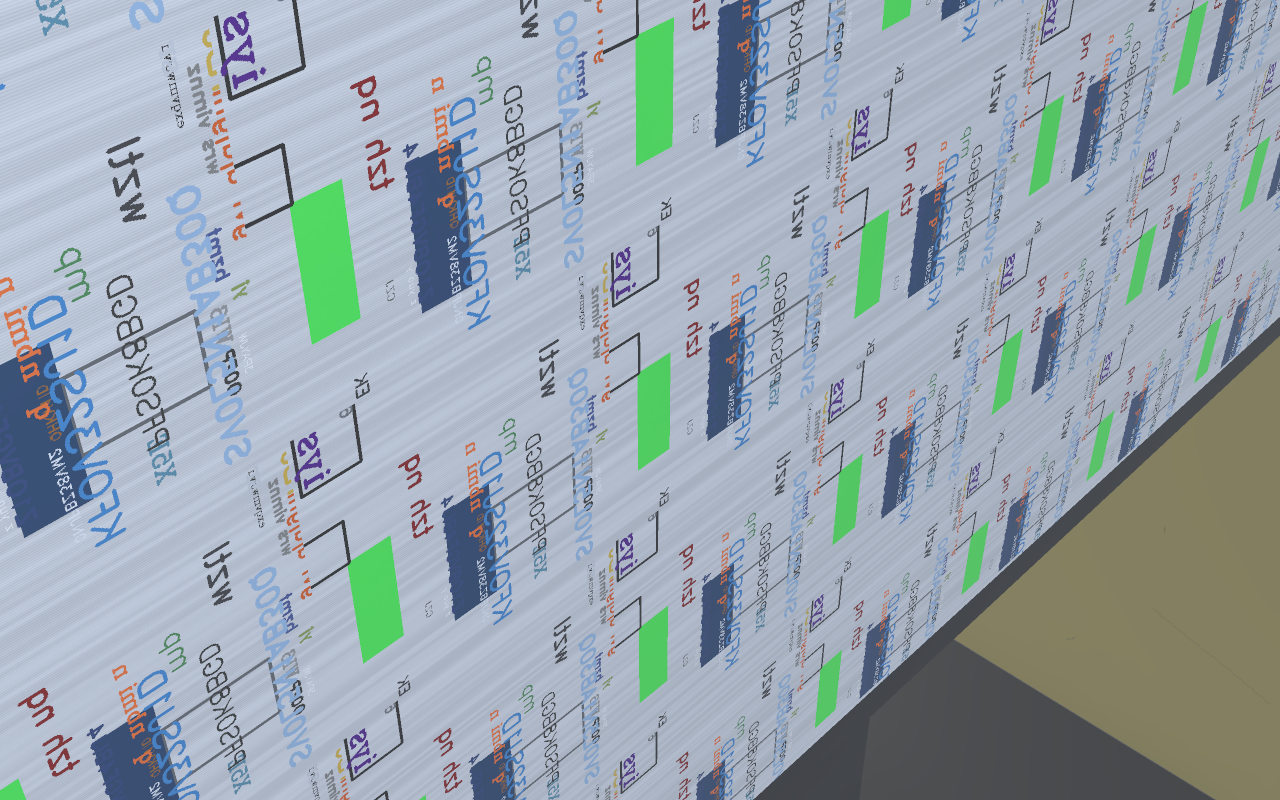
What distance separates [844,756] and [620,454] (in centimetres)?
18.6

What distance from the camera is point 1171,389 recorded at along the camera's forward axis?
44.9cm

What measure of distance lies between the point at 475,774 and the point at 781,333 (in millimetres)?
89

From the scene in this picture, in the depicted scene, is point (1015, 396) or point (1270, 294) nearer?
point (1015, 396)

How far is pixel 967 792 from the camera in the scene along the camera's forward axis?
1.521ft

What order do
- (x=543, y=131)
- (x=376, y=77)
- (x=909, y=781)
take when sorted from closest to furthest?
(x=376, y=77) < (x=543, y=131) < (x=909, y=781)

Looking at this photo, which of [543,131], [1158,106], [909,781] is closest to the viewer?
[543,131]

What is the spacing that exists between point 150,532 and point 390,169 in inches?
1.99

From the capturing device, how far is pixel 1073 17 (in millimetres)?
308

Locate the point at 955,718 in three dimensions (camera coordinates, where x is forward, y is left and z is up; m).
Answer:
(0.484, -0.092, -0.093)

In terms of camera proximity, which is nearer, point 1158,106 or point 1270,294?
point 1158,106

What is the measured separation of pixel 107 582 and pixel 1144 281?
280 millimetres

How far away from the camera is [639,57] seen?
219 millimetres

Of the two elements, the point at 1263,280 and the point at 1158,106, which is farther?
the point at 1263,280

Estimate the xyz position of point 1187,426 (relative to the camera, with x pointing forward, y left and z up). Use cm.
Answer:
(60.3, -19.9, -1.0)

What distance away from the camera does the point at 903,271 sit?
0.302 metres

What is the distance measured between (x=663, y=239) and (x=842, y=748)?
0.209m

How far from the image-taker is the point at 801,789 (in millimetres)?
405

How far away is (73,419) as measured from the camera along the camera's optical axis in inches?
6.93

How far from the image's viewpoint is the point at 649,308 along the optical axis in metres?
0.247

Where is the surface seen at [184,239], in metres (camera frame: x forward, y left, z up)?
(0.176, 0.049, 0.017)

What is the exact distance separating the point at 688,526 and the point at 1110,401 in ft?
0.569

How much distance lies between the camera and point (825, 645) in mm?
351
